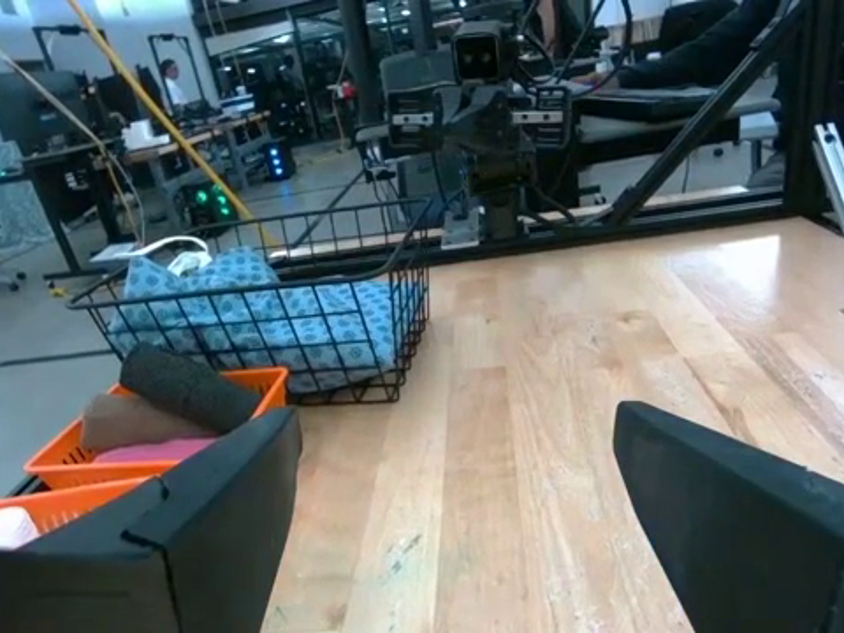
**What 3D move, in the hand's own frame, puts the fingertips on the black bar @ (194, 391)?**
left by 163 mm, down by 130 mm, forward by 268 mm

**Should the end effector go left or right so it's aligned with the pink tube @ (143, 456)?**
left

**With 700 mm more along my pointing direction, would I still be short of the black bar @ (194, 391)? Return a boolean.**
false

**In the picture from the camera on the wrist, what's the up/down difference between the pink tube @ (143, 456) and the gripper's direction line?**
down by 163 mm

